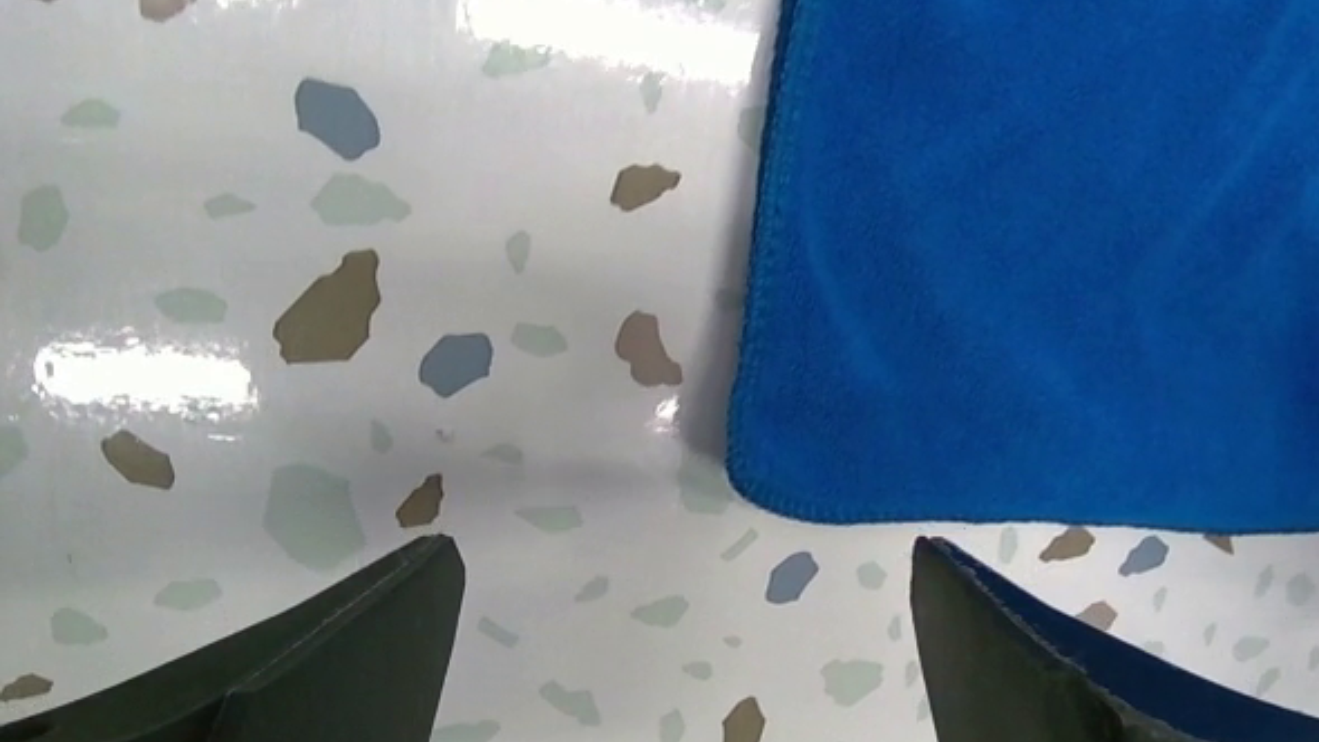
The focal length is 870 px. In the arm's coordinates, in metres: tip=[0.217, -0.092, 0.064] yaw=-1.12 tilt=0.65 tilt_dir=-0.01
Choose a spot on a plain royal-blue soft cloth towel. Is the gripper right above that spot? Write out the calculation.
Plain royal-blue soft cloth towel: at (1089, 262)
Spot straight below the gripper: (612, 455)
Offset right in the picture ~ 0.123 m
Offset up in the picture ~ 0.041 m
Picture right, in the arm's axes = (cos(yaw), sin(yaw)) = (cos(-1.12), sin(-1.12)) = (0.436, -0.900)
Picture up, in the arm's axes = (-sin(yaw), cos(yaw)) = (0.900, 0.436)
Move = offset right * picture right + offset up * picture up = 0.123 * (0.436, -0.900) + 0.041 * (0.900, 0.436) = (0.091, -0.093) m
Goal = tip + move = (0.217, -0.092) + (0.091, -0.093) = (0.308, -0.185) m
Length of the move = sqrt(0.091**2 + (-0.093)**2) = 0.130 m
Lined up (within 0.02 m)? 0.130 >= 0.02, so no
